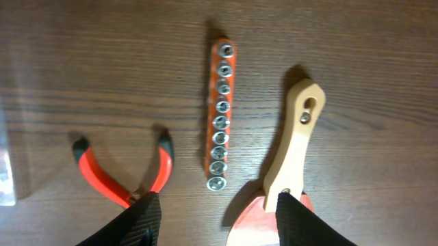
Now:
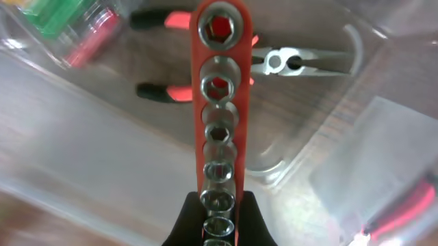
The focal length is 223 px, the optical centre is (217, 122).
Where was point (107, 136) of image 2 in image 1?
out of view
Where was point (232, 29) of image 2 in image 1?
moved
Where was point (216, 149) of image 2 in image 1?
moved
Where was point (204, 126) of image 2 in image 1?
moved
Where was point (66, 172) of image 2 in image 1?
out of view
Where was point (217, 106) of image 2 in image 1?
moved
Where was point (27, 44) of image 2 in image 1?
out of view
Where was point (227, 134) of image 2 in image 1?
moved
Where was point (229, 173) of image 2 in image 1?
moved
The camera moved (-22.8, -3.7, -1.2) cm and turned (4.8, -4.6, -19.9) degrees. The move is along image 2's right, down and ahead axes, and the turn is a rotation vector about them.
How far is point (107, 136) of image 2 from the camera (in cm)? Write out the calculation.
Match in image 1: out of view, so can't triangulate
Estimated depth ≈ 21.2 cm
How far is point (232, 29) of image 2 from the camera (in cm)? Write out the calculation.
Match in image 1: it moved, so can't triangulate
Estimated depth ≈ 5.4 cm
